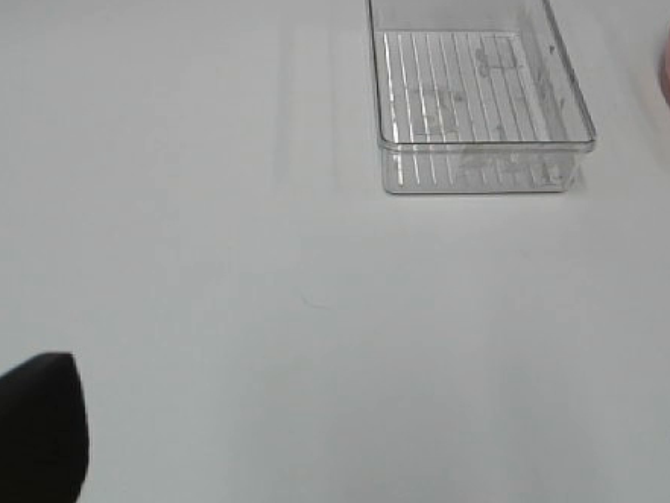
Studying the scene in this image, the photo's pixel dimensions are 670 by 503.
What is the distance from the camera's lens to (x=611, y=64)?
552mm

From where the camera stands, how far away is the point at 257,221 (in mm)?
455

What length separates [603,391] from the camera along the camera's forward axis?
1.269ft

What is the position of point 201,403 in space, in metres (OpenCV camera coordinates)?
(-0.066, 0.075, 0.383)

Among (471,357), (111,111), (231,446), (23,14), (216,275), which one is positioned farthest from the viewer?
(23,14)

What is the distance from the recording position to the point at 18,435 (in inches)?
4.12

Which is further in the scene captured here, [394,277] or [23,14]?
[23,14]

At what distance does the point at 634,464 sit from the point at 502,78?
292 millimetres

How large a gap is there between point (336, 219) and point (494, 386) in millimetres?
139

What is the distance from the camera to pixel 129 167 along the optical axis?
0.480 m

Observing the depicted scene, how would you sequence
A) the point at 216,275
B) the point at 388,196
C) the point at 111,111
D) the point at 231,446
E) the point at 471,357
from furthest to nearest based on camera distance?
the point at 111,111, the point at 388,196, the point at 216,275, the point at 471,357, the point at 231,446

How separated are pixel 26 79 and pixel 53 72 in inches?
0.72

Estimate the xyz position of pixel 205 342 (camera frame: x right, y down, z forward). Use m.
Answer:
(-0.067, 0.048, 0.404)

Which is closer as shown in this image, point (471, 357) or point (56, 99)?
point (471, 357)

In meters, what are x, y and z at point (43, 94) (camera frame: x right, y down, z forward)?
(-0.197, -0.107, 0.521)

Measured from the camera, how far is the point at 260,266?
435 millimetres

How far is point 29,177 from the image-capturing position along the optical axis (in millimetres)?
475

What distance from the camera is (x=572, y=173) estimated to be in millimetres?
458

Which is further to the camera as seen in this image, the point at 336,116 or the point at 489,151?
the point at 336,116

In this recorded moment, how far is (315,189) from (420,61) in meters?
0.151

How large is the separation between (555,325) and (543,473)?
8.5 cm

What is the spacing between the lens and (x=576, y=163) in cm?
44.9

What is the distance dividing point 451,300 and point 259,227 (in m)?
0.123
